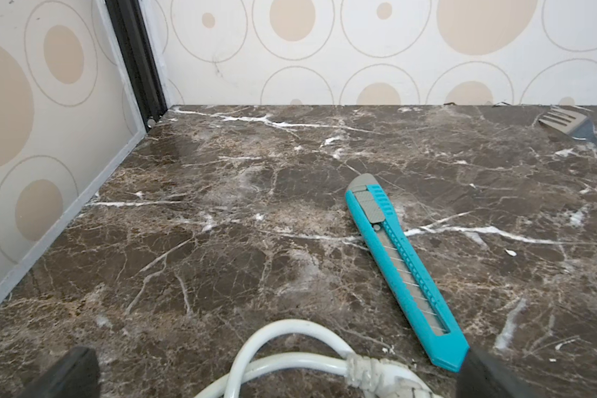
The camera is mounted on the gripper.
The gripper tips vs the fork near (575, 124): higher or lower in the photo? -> lower
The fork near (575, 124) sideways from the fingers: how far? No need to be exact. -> 12 in right
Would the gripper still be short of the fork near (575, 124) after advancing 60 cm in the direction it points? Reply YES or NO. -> NO
